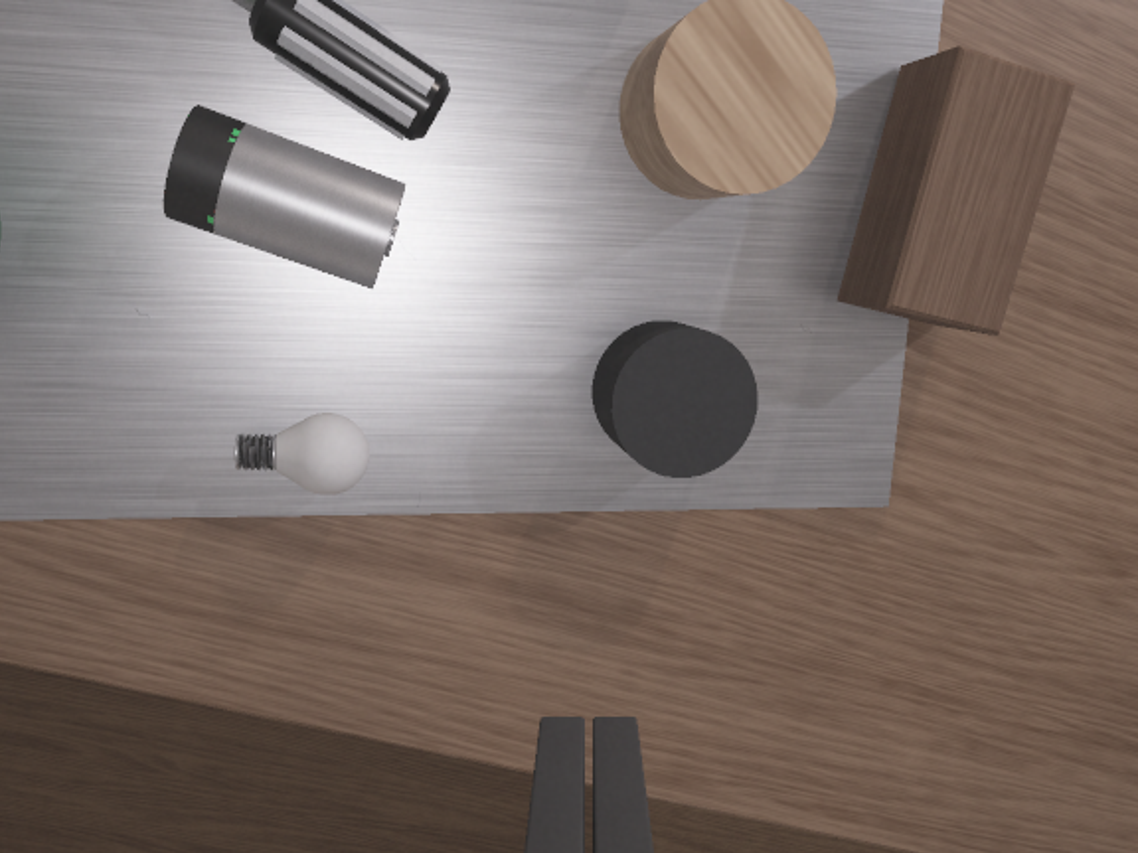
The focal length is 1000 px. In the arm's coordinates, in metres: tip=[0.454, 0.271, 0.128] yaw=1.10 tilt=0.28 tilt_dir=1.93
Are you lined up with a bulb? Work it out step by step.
Bulb: pixel (311, 453)
Spot straight below the gripper: (463, 440)
Gap right in the picture ~ -0.047 m
Gap up in the picture ~ 0.003 m
Picture right, in the arm's axes = (cos(yaw), sin(yaw)) = (cos(1.10), sin(1.10)) = (0.454, 0.891)
Picture up, in the arm's axes = (-sin(yaw), cos(yaw)) = (-0.891, 0.454)
Move = gap right * picture right + gap up * picture up = -0.047 * (0.454, 0.891) + 0.003 * (-0.891, 0.454) = (-0.024, -0.041) m
Goal = tip + move = (0.454, 0.271) + (-0.024, -0.041) = (0.430, 0.230) m
Length of the move = sqrt((-0.024)**2 + (-0.041)**2) = 0.048 m
Lined up (within 0.02 m)? 0.048 >= 0.02, so no
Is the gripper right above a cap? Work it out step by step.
Cap: pixel (674, 397)
Spot straight below the gripper: (463, 440)
Gap right in the picture ~ 0.065 m
Gap up in the picture ~ 0.017 m
Picture right, in the arm's axes = (cos(yaw), sin(yaw)) = (cos(1.10), sin(1.10)) = (0.454, 0.891)
Picture up, in the arm's axes = (-sin(yaw), cos(yaw)) = (-0.891, 0.454)
Move = gap right * picture right + gap up * picture up = 0.065 * (0.454, 0.891) + 0.017 * (-0.891, 0.454) = (0.014, 0.066) m
Goal = tip + move = (0.454, 0.271) + (0.014, 0.066) = (0.468, 0.337) m
Length of the move = sqrt(0.014**2 + 0.066**2) = 0.067 m
Lined up (within 0.02 m)? 0.067 >= 0.02, so no
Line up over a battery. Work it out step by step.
Battery: pixel (281, 196)
Spot straight below the gripper: (463, 440)
Gap right in the picture ~ -0.050 m
Gap up in the picture ~ 0.078 m
Picture right, in the arm's axes = (cos(yaw), sin(yaw)) = (cos(1.10), sin(1.10)) = (0.454, 0.891)
Picture up, in the arm's axes = (-sin(yaw), cos(yaw)) = (-0.891, 0.454)
Move = gap right * picture right + gap up * picture up = -0.050 * (0.454, 0.891) + 0.078 * (-0.891, 0.454) = (-0.092, -0.009) m
Goal = tip + move = (0.454, 0.271) + (-0.092, -0.009) = (0.362, 0.262) m
Length of the move = sqrt((-0.092)**2 + (-0.009)**2) = 0.092 m
Lined up to begin with (within 0.02 m)? 0.092 >= 0.02, so no
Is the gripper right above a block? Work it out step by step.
Block: pixel (955, 190)
Spot straight below the gripper: (463, 440)
Gap right in the picture ~ 0.151 m
Gap up in the picture ~ 0.080 m
Picture right, in the arm's axes = (cos(yaw), sin(yaw)) = (cos(1.10), sin(1.10)) = (0.454, 0.891)
Picture up, in the arm's axes = (-sin(yaw), cos(yaw)) = (-0.891, 0.454)
Move = gap right * picture right + gap up * picture up = 0.151 * (0.454, 0.891) + 0.080 * (-0.891, 0.454) = (-0.003, 0.171) m
Goal = tip + move = (0.454, 0.271) + (-0.003, 0.171) = (0.451, 0.442) m
Length of the move = sqrt((-0.003)**2 + 0.171**2) = 0.171 m
Lined up (within 0.02 m)? 0.171 >= 0.02, so no
